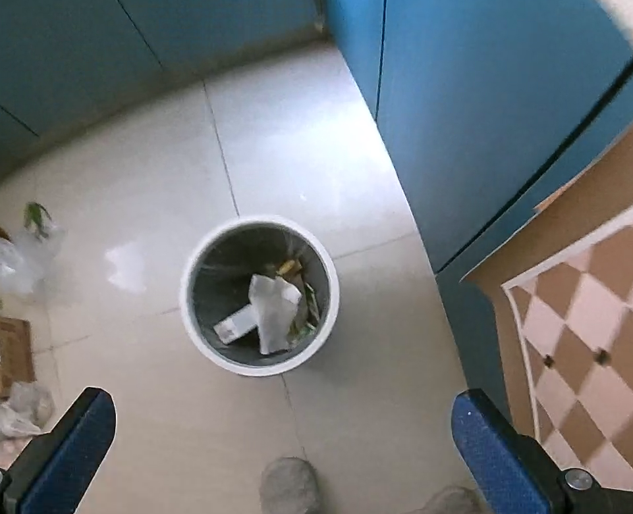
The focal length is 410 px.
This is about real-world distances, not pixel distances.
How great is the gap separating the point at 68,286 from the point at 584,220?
3.489 ft

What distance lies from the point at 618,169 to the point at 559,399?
0.655ft

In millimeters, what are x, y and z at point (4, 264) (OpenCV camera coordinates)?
(-723, 11, 744)

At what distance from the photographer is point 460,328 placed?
663mm

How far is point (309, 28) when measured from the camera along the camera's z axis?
2.978 feet

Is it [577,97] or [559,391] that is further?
[559,391]

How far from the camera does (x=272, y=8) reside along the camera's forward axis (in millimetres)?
802

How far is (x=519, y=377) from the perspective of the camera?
1.159 feet

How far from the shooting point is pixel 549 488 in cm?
6.6

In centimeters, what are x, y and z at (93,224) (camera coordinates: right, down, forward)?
(-57.3, -8.8, 93.6)

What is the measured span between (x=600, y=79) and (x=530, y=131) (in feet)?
0.341

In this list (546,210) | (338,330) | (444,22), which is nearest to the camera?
(546,210)

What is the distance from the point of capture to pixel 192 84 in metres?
0.988

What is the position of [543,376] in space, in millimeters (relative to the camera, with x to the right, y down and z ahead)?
(201, 102, 307)

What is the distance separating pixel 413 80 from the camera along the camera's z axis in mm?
504

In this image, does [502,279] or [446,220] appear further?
[446,220]

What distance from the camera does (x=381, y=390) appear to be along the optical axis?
79.1cm

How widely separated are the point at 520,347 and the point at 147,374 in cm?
77.8

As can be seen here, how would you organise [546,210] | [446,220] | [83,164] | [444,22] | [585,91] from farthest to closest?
[83,164], [446,220], [444,22], [546,210], [585,91]

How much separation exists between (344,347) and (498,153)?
557 mm

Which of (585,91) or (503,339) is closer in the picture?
(585,91)

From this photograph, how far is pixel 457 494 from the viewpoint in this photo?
712 millimetres

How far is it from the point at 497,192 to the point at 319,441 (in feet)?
2.033
